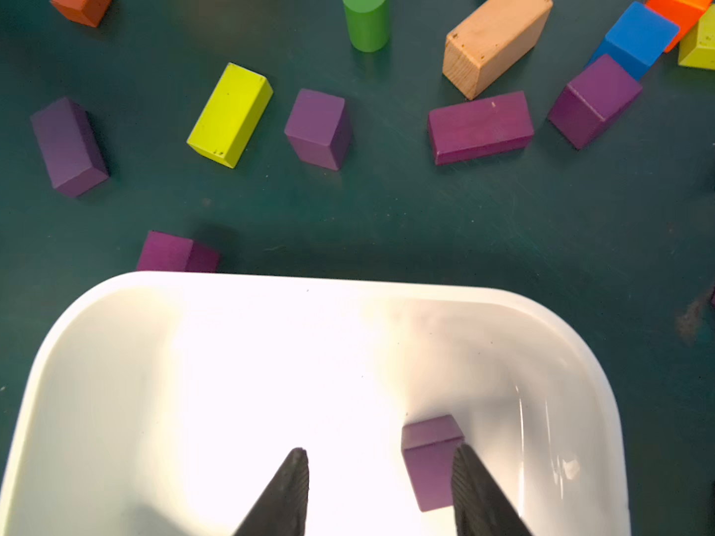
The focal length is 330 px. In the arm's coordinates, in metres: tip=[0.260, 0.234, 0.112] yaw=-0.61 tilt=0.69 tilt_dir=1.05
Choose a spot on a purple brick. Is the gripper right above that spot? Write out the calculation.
Purple brick: pixel (430, 463)
Where the gripper would land: (388, 419)
Error right in the image: about 0.021 m
Error up in the image: about -0.015 m
Image right, in the arm's axes = (cos(yaw), sin(yaw)) = (cos(-0.61), sin(-0.61)) = (0.820, -0.573)
Image up, in the arm's axes = (-sin(yaw), cos(yaw)) = (0.573, 0.820)
Move = error right * image right + error up * image up = 0.021 * (0.820, -0.573) + (-0.015) * (0.573, 0.820) = (0.009, -0.024) m
Goal = tip + move = (0.260, 0.234) + (0.009, -0.024) = (0.269, 0.210) m
Length of the move = sqrt(0.009^2 + (-0.024)^2) = 0.026 m
Lined up (within 0.02 m)? 0.026 >= 0.02, so no
